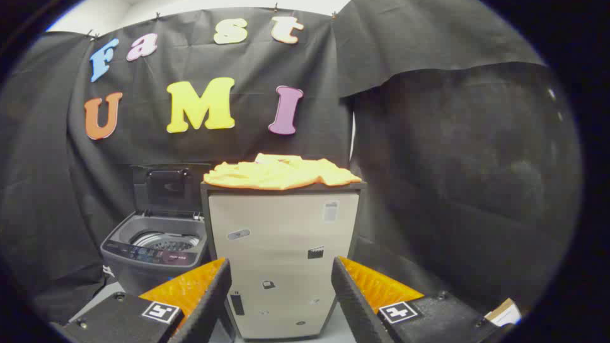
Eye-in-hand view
| more distant: the point at (311, 108) or the grey top-loading washing machine at pixel (155, 255) | the point at (311, 108) |
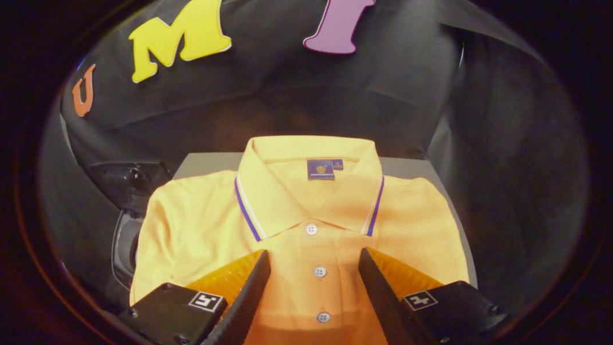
| more distant: the point at (416, 166) or the point at (213, 93) | the point at (213, 93) |
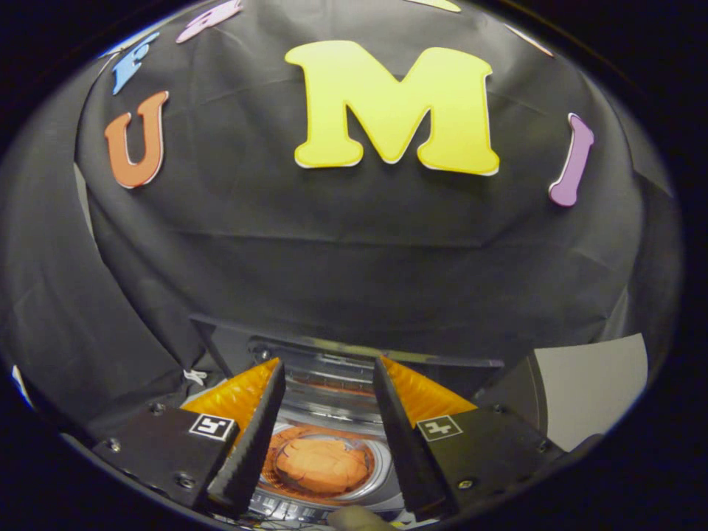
| more distant: the point at (537, 282) or the point at (328, 336) | the point at (328, 336) |
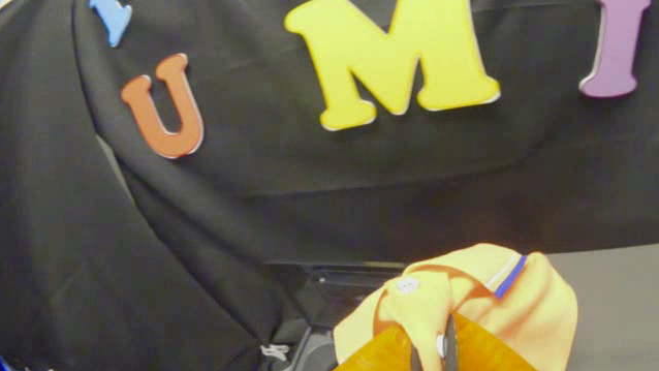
| more distant: the orange shirt at pixel (492, 306) or the washing machine at pixel (310, 347) | the washing machine |
